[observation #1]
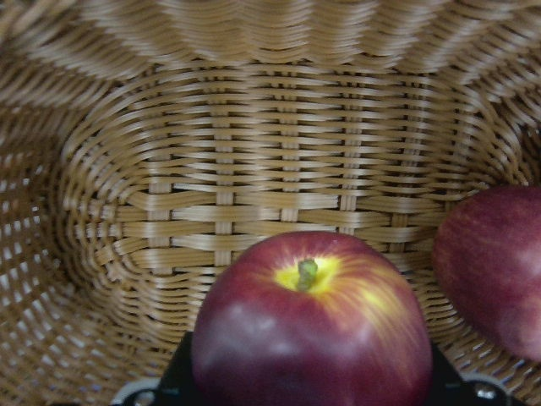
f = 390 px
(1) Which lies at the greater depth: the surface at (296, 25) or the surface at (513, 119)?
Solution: That would be the surface at (513, 119).
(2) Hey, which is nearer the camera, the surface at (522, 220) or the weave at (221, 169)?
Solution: The surface at (522, 220) is in front.
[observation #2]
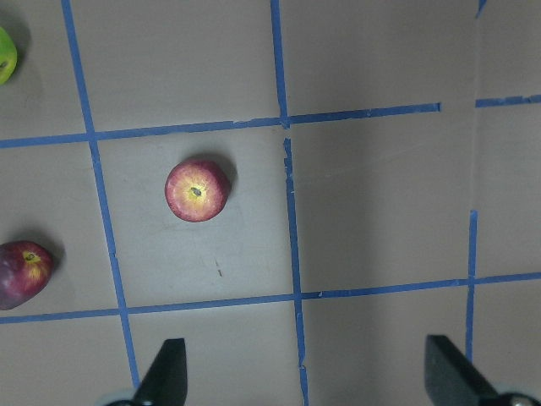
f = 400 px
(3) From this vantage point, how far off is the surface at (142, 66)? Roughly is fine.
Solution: Looks like 471 mm.
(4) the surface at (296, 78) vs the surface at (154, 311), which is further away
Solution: The surface at (154, 311) is further away.
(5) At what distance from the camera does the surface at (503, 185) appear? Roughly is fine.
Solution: 518 mm.
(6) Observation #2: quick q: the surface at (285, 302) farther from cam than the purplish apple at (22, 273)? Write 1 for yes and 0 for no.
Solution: 1
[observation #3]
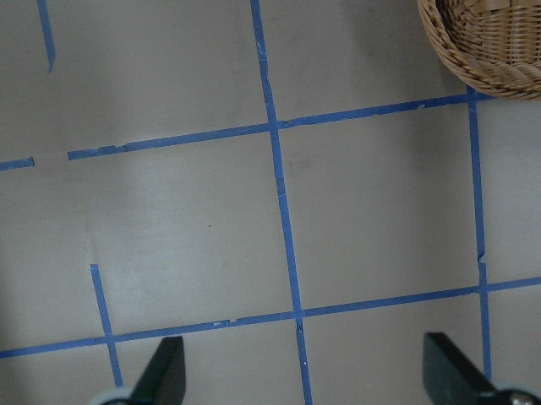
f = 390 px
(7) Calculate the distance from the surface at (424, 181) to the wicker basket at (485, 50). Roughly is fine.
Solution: Somewhere around 158 mm.
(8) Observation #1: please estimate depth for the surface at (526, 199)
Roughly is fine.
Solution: Roughly 178 mm from the viewpoint.
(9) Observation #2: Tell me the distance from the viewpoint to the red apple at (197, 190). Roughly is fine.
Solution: Roughly 456 mm.
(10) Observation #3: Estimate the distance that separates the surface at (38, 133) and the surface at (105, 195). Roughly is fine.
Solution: About 105 mm, straight-line.
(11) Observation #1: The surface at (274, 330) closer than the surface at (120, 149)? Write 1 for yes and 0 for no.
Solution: 1
